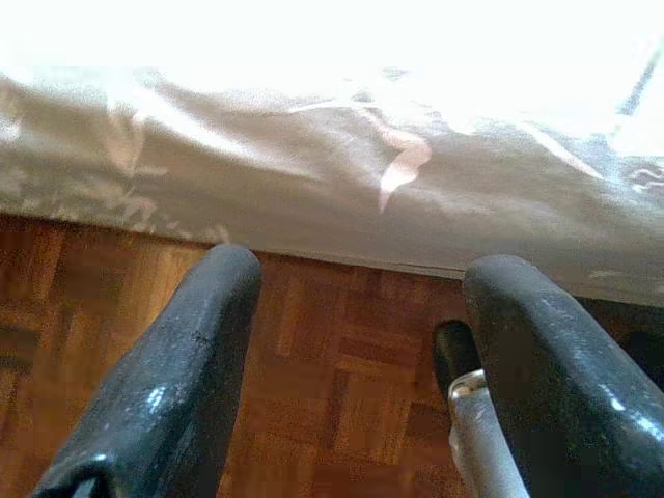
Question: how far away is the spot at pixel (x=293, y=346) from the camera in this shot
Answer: Its depth is about 66.7 centimetres.

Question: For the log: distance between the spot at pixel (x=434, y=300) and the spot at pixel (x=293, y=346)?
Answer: 23.6 centimetres or so.

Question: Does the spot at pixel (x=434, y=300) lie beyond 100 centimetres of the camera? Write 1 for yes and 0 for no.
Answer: 0

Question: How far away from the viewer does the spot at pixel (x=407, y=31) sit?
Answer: Estimated at 25.2 centimetres.

